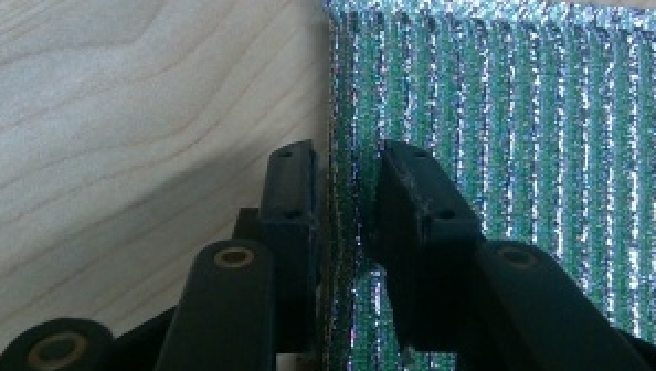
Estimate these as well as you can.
Say the depth of the spot at 281,96. I need it in mm. No need to be exact. Reply in plain English.
The camera sees the spot at 281,96 at a depth of 121 millimeters.

Say the depth of the spot at 120,135. I need it in mm. No need to be exact. Reply in plain English.
The camera sees the spot at 120,135 at a depth of 112 millimeters.

Say the depth of the spot at 577,65. I need it in mm. No need to be exact. Reply in plain English.
The camera sees the spot at 577,65 at a depth of 120 millimeters.

Say the depth of the spot at 175,102. I need it in mm. No need to be exact. Reply in plain English.
The camera sees the spot at 175,102 at a depth of 115 millimeters.

Say the depth of the spot at 473,250. I need it in mm. No need to be exact. Reply in plain English.
The camera sees the spot at 473,250 at a depth of 75 millimeters.

Say the depth of the spot at 235,193. I need it in mm. No need to be exact. Reply in plain English.
The camera sees the spot at 235,193 at a depth of 117 millimeters.

